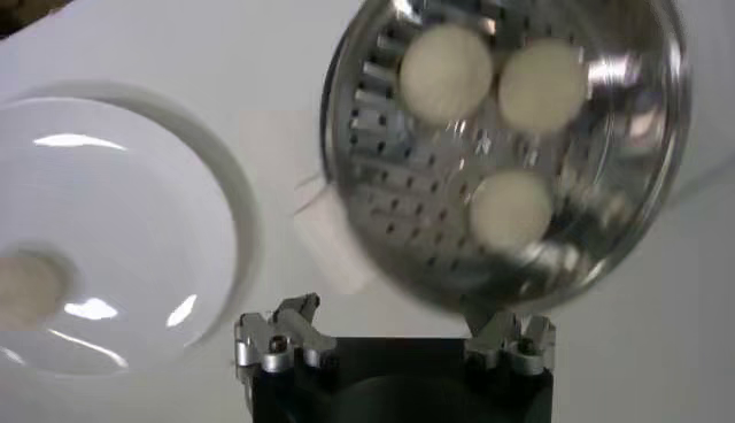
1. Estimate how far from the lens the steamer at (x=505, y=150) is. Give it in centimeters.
35.5 cm.
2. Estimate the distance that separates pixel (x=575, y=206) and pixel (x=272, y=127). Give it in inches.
13.4 in.
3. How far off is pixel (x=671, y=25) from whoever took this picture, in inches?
11.8 in.
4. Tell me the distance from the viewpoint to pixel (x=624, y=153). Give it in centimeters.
35.1 cm.
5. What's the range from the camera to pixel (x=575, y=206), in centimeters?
36.6 cm.
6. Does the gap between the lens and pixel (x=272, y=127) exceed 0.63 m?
No.
